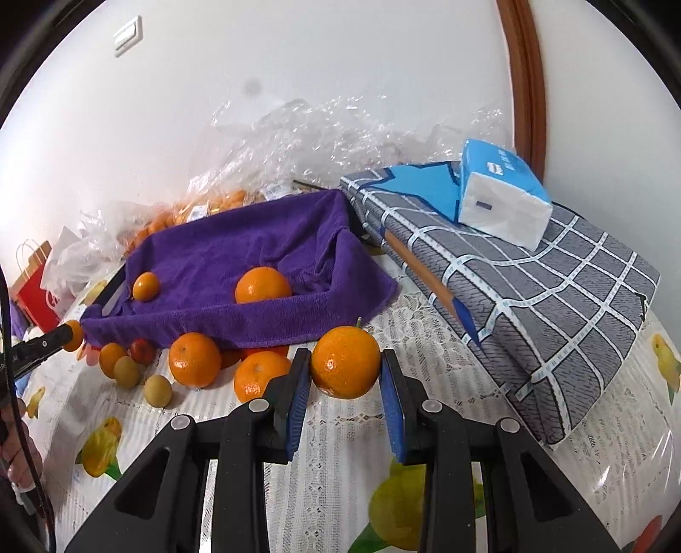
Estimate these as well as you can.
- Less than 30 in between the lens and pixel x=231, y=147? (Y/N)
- Y
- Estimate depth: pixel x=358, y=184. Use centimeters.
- 26.5 cm
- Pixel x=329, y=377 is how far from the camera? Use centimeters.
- 10.2 cm
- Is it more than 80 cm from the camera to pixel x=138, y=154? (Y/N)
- N
